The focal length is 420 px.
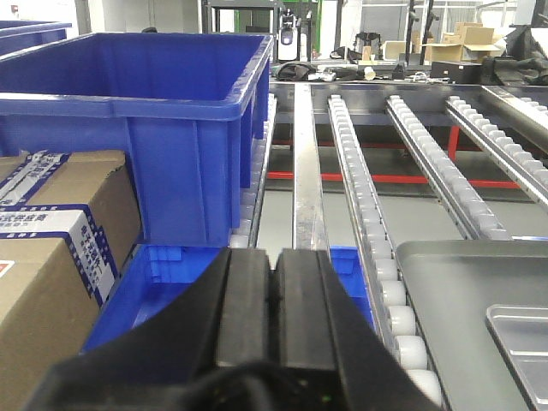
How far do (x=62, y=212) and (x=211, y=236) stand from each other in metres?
0.17

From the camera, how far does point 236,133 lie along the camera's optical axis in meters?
0.43

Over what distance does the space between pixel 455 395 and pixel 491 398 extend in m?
0.03

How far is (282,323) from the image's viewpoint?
85 mm

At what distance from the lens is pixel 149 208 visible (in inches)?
17.67

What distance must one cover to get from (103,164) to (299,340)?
0.36 metres

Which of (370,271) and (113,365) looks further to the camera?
(370,271)

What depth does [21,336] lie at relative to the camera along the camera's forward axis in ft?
0.84

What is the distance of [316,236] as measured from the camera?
1.606 feet

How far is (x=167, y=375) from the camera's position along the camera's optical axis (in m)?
0.06

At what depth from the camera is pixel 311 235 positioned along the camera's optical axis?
19.08 inches

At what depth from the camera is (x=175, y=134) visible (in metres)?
0.41

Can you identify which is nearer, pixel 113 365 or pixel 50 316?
pixel 113 365

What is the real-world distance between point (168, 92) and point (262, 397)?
79.7 cm

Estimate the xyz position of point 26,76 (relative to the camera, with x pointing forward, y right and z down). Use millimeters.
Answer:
(560, -313, -145)

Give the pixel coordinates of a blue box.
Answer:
(138, 111)

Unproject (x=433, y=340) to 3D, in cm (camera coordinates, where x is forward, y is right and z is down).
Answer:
(37.8, 15.0, 13.6)

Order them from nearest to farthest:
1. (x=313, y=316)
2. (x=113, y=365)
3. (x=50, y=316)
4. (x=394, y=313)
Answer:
(x=113, y=365) < (x=313, y=316) < (x=50, y=316) < (x=394, y=313)
